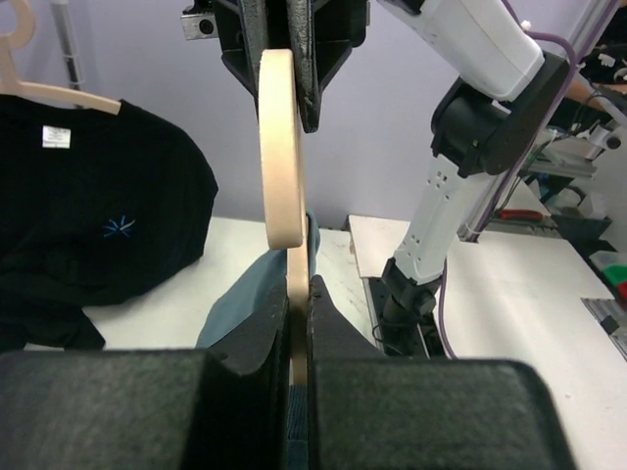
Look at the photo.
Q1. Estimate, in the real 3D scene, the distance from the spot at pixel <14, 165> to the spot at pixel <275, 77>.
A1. around 22.8 inches

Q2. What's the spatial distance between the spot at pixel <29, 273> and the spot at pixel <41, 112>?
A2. around 8.8 inches

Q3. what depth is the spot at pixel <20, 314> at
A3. around 20.5 inches

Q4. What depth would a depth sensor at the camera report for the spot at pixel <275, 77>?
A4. around 3.6 inches

